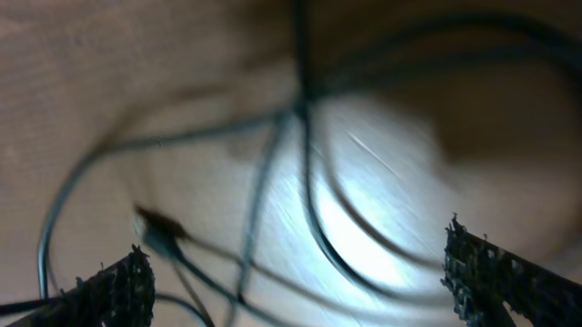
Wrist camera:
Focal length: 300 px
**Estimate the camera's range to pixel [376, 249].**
137mm.

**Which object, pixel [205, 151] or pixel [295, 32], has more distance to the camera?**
Pixel [205, 151].

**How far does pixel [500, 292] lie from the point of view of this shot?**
71mm.

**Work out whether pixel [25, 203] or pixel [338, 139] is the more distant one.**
Pixel [25, 203].

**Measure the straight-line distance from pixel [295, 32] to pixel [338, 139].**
45mm.

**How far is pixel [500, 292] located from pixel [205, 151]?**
119mm.

